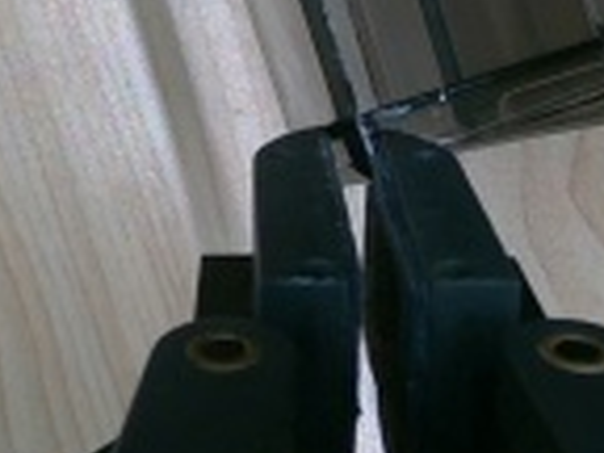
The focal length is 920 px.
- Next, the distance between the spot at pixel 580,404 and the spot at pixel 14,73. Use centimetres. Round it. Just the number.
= 12
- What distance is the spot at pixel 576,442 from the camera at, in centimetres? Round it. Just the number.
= 6
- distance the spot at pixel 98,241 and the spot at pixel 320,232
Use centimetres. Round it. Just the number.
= 8
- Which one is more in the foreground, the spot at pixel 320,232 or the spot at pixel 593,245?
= spot at pixel 320,232
